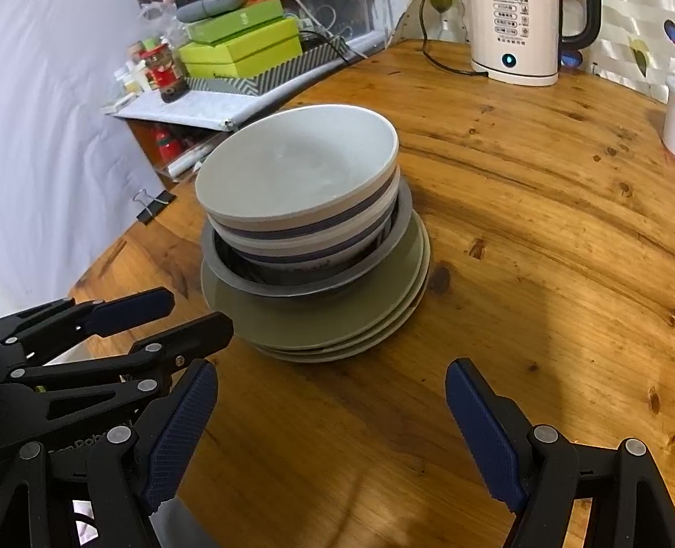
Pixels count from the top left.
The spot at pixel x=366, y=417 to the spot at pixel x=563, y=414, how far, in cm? 11.5 cm
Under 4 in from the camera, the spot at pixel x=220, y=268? No
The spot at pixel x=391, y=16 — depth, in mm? 640 mm
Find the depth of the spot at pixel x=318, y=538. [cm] 14.3 cm
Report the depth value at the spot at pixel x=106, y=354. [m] 0.244 m
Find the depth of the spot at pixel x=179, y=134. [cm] 96.2 cm
